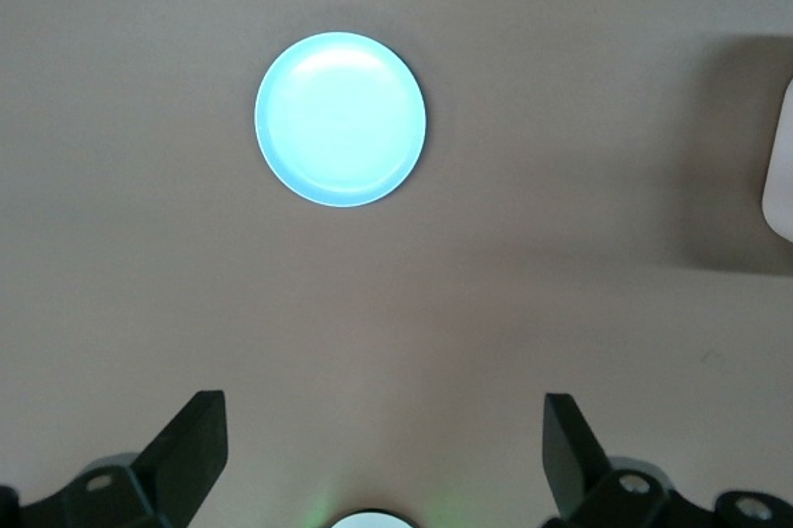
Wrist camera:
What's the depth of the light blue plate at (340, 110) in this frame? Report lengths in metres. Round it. 0.58 metres
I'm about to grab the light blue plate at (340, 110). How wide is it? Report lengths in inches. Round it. 7 inches
